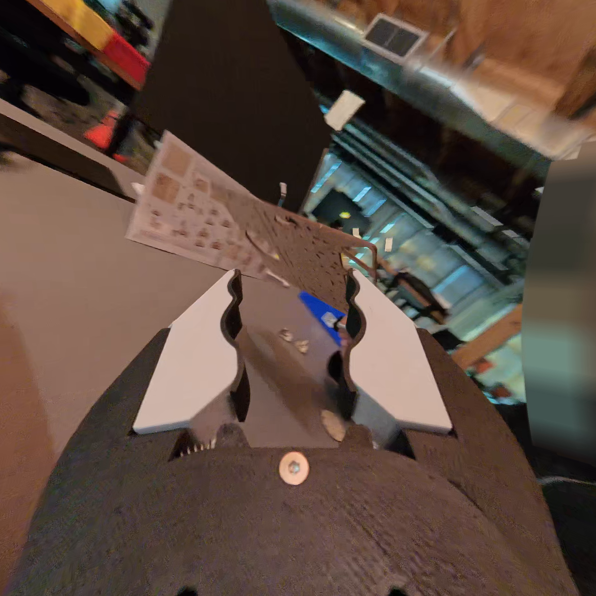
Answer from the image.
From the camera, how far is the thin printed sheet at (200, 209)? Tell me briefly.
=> Looks like 44.9 centimetres.
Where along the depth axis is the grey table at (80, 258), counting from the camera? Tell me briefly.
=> Maybe 28.4 centimetres.
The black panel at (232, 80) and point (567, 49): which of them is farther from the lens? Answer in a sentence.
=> My answer is point (567, 49).
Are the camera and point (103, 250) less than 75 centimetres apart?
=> Yes.
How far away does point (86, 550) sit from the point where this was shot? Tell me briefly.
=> Roughly 4.0 centimetres.
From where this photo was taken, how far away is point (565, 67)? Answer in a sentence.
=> I'd say 233.7 centimetres.
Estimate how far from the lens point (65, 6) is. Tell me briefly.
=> 102.6 centimetres from the camera.
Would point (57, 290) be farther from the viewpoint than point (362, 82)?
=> No.
